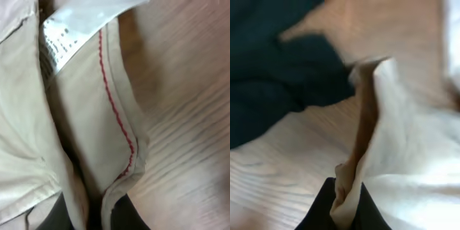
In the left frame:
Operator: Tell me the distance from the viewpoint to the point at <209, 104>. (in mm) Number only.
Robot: 248
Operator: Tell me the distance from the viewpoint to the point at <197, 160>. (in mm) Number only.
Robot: 262
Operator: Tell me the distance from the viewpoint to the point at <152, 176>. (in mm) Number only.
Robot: 275
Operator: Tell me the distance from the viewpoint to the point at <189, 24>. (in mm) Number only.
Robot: 235
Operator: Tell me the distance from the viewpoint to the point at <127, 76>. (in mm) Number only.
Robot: 256
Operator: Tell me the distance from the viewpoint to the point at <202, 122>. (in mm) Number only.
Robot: 253
